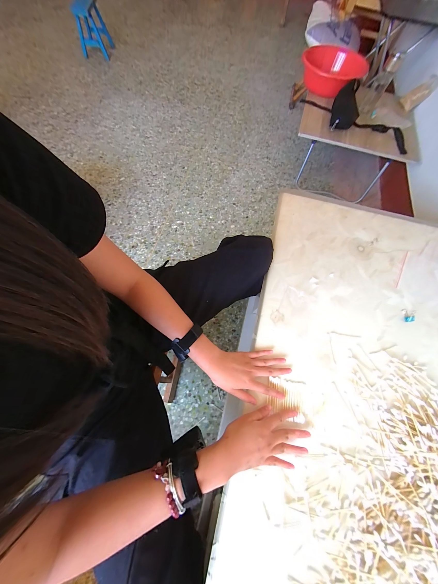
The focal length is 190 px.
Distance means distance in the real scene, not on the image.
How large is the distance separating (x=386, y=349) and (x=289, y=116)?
1.75m

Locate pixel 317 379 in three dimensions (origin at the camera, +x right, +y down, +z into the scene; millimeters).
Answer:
(202, 180, 383)

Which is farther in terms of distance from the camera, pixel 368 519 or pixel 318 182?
pixel 318 182

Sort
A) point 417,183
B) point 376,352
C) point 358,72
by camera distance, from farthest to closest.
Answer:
point 417,183 → point 358,72 → point 376,352

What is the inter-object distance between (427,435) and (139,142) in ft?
5.77

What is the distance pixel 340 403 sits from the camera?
0.37m

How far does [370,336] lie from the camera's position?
16.43 inches

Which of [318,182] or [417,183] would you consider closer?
[318,182]

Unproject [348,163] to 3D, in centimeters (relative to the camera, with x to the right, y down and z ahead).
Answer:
(81.0, -80.7, 117.2)

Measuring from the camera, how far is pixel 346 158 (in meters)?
1.19

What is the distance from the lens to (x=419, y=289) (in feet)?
1.54

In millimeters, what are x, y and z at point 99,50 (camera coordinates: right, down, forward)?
(-940, -1904, 1471)

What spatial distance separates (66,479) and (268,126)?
6.590 feet

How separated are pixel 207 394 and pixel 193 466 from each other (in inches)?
18.92

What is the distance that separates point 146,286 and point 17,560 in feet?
1.01

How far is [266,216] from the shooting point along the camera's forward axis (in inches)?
40.94

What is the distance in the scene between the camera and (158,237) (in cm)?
94.2

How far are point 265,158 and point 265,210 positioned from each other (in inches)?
17.73

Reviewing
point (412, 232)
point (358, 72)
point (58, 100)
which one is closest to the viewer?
point (412, 232)

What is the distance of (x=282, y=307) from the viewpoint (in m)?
0.43

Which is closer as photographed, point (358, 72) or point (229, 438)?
point (229, 438)

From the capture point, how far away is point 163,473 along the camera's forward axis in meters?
0.26

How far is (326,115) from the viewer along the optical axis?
0.98 m
